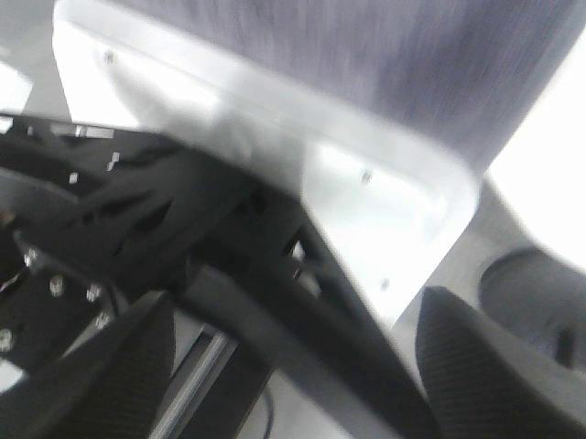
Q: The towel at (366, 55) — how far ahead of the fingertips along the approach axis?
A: 56mm
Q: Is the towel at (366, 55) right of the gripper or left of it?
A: right
